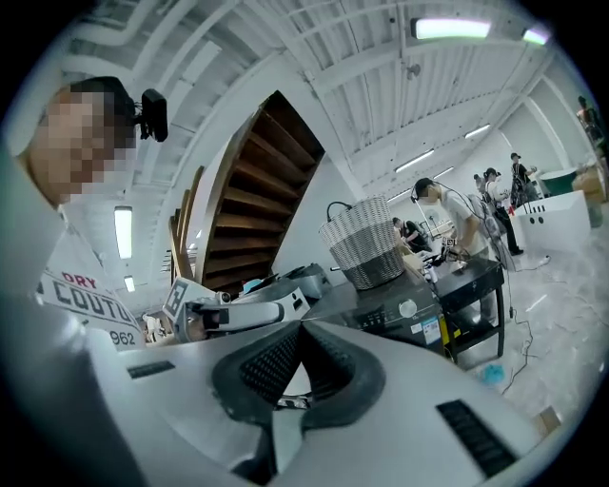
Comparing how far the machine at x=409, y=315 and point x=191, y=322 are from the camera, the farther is the machine at x=409, y=315.
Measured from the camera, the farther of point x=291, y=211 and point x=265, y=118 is point x=291, y=211.
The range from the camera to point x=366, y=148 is 7.1 ft.
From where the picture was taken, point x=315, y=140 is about 5.2 ft away.
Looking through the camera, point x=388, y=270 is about 2.0 ft away.
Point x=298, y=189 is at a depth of 6.7 ft.
